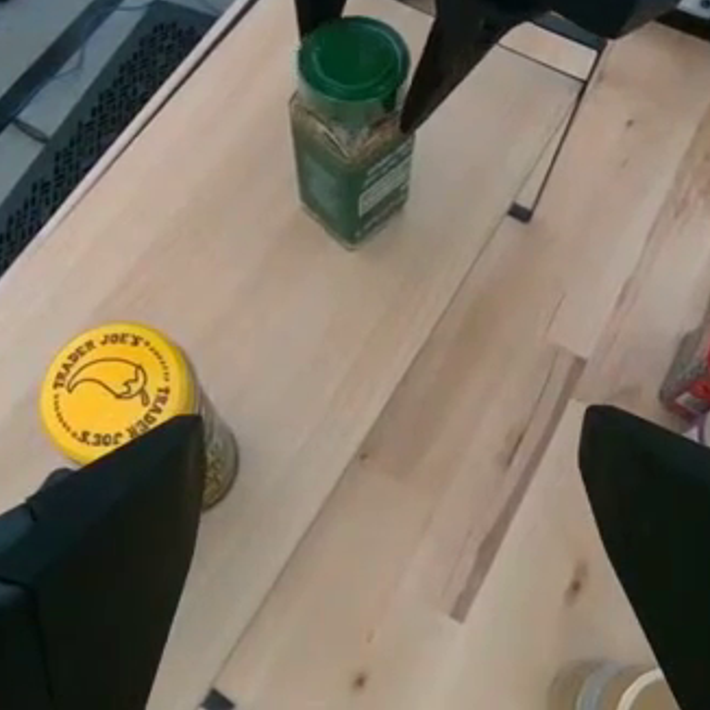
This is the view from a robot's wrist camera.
If the green-lidded jar near (351, 59) should be pushed toward the yellow-lidded jar near (118, 382), do the fingers go on its right or left side in the camera image?
Right.
If someone said the camera shows the yellow-lidded jar near (118, 382) on the gripper's right, would you disagree or agree?
Disagree.
